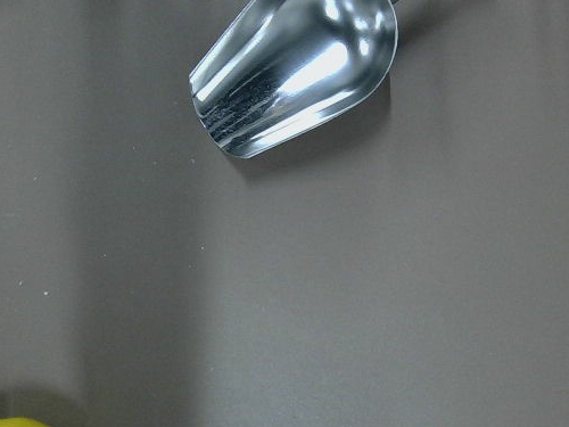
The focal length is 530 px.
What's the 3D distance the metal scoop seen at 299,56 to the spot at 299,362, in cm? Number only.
21.2

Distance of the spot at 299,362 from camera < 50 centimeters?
Yes

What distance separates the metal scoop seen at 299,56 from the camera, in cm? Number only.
34.7

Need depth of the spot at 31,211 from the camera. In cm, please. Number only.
38.2

